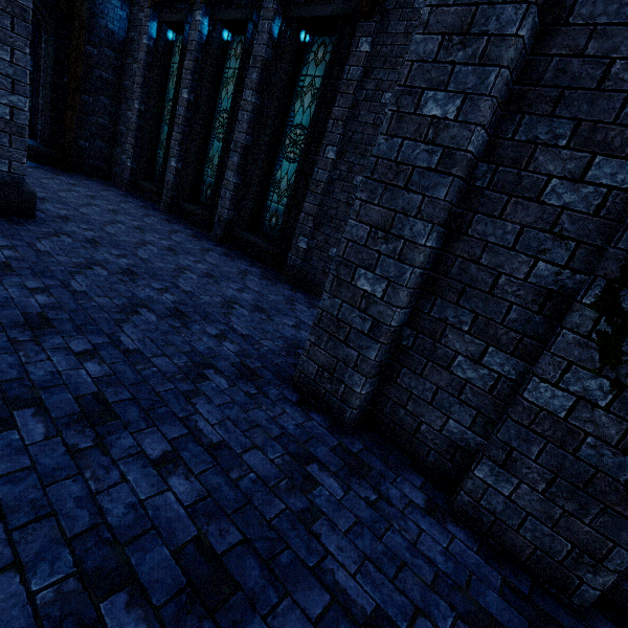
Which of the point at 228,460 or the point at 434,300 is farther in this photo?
the point at 434,300

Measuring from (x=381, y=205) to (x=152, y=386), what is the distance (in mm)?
2607

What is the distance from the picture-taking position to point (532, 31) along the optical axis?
2.41 meters

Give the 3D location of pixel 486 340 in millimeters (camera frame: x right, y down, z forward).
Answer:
(1436, 226, 2788)

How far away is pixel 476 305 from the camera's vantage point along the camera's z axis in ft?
9.25

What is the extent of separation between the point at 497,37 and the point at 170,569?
12.8ft

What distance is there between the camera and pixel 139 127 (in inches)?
477

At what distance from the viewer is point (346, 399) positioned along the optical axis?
332 centimetres

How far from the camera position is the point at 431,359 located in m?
3.07

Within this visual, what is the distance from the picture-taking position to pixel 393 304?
2967 mm

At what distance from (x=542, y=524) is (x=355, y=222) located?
2787 mm

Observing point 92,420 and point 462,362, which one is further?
point 462,362

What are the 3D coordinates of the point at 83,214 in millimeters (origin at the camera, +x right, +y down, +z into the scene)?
(-5231, -2256, 7649)

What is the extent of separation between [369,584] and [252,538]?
2.49ft

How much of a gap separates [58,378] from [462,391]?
11.1 feet

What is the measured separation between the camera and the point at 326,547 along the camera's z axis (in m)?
2.11

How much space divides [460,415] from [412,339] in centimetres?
77

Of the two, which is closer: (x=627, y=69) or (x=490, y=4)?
(x=627, y=69)

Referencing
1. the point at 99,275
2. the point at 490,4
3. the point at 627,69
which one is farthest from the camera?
the point at 99,275

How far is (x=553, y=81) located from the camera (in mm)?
2443

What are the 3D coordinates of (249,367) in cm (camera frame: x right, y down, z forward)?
(-74, 62, 383)

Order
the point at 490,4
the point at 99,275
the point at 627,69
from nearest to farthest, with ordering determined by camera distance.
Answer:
the point at 627,69
the point at 490,4
the point at 99,275

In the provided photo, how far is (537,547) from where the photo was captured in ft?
7.82
